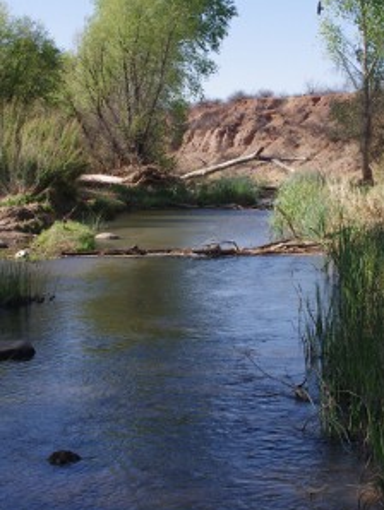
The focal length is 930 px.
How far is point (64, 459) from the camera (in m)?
5.902
